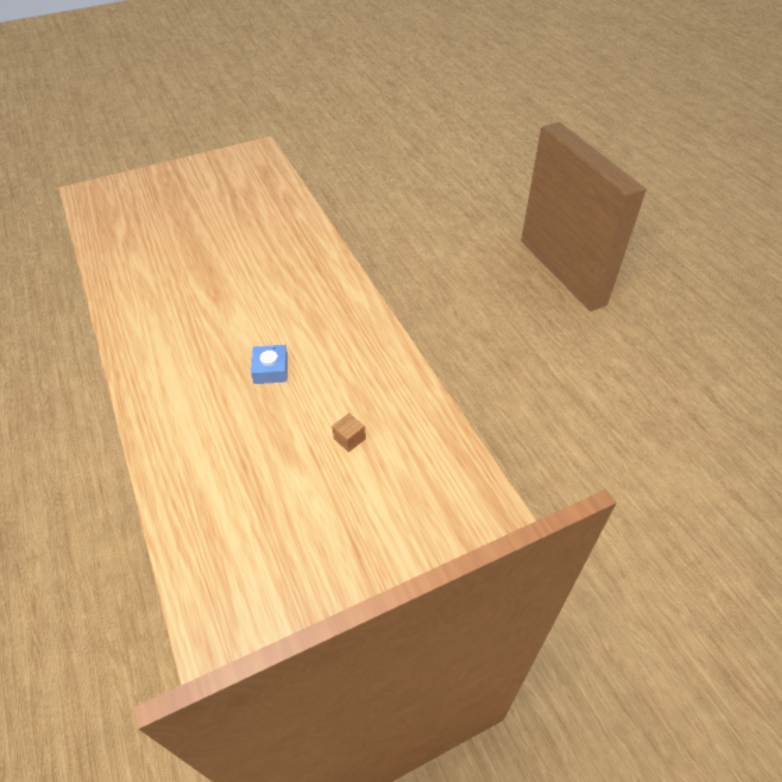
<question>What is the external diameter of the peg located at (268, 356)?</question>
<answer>~3 cm.</answer>
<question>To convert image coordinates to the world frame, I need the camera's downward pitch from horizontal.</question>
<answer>~50 degrees.</answer>
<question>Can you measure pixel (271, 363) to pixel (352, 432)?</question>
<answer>~20 cm.</answer>
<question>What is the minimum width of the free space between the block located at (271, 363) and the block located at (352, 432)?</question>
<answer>~14 cm.</answer>
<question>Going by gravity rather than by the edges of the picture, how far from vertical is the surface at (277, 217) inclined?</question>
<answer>~90 degrees.</answer>
